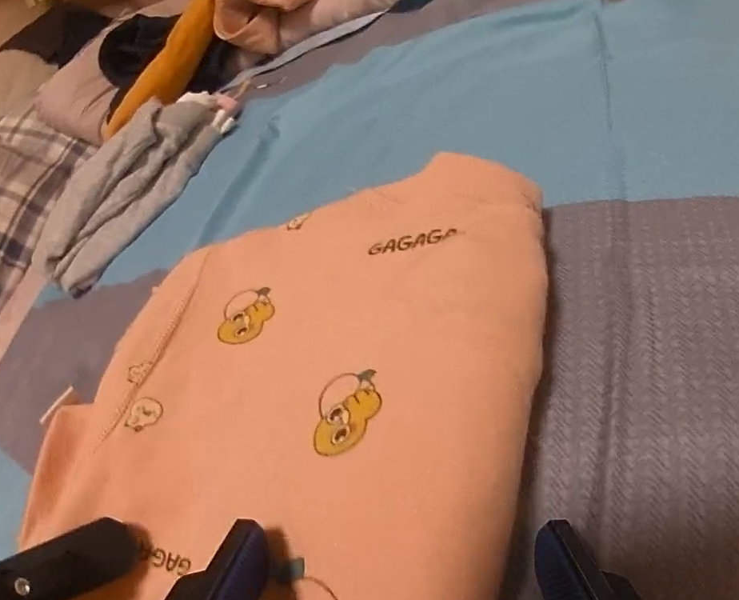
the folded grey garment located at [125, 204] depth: 44.0 centimetres
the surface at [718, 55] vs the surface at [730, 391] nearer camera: The surface at [730, 391]
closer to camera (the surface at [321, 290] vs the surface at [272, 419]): The surface at [272, 419]
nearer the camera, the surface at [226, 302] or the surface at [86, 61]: The surface at [226, 302]
